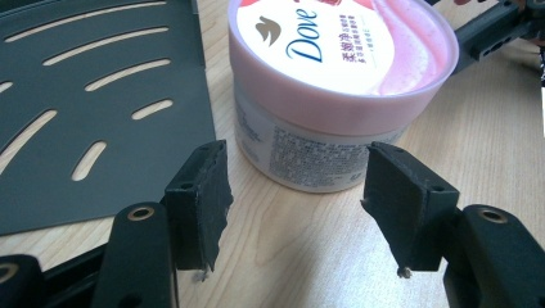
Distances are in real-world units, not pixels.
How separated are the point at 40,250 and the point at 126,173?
47mm

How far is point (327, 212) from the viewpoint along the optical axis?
143mm

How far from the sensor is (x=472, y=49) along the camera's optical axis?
14.3cm

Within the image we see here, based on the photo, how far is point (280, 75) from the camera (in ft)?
0.312

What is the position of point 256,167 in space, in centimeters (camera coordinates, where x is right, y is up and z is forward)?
(-0.9, -0.7, 15.1)

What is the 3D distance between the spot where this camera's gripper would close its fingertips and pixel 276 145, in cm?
1.7

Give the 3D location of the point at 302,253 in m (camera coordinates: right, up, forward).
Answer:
(0.014, -0.046, 0.130)

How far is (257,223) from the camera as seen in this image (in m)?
0.136

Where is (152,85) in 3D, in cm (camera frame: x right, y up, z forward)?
(-7.8, 4.5, 18.1)

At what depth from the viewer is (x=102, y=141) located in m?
0.154

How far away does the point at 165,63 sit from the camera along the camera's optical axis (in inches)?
7.69

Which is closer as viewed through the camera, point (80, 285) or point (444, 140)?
point (80, 285)

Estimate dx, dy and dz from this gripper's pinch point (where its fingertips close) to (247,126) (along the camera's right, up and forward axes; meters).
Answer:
(-0.021, 0.021, 0.017)

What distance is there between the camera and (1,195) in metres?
0.131

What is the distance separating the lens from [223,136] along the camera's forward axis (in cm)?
16.5

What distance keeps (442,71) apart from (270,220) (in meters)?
0.097

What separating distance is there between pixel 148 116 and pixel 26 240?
0.083 meters

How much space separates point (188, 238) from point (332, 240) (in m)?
0.082

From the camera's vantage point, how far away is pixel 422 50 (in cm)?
11.1

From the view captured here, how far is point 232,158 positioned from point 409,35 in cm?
10.4

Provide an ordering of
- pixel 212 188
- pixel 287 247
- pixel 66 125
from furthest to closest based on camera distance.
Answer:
pixel 66 125 > pixel 287 247 > pixel 212 188

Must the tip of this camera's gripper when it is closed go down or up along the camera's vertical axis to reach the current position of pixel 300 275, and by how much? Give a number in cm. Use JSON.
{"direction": "down", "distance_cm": 4.7}

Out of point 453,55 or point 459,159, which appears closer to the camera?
point 453,55

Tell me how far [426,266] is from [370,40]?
0.084 metres

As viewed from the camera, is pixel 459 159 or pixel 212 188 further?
pixel 459 159

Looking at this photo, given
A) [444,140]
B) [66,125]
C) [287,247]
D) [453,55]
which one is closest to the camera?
[453,55]

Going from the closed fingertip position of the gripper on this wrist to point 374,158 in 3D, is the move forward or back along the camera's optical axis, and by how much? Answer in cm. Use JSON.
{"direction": "back", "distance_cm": 2.0}
